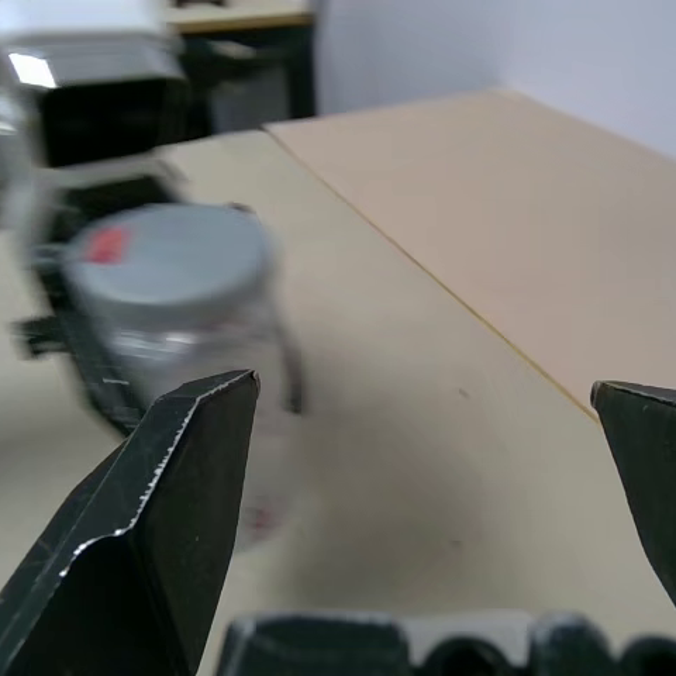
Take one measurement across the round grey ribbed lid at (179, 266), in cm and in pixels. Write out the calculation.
Physical size ~ 5.1 cm
Edge pixels: (65, 266), (271, 266)
Size in pixels = 271 - 65 = 206 px
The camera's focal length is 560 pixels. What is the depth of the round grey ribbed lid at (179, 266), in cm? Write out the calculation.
Distance = focal length * physical size / size in pixels = 560 * 5.1 / 206 = 13.9 cm
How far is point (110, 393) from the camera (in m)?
0.148
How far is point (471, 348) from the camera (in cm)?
38.5
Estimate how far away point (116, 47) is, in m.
0.155
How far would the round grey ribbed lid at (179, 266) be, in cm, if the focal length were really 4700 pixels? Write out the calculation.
Distance = focal length * physical size / size in pixels = 4700 * 5.1 / 206 = 116.4 cm
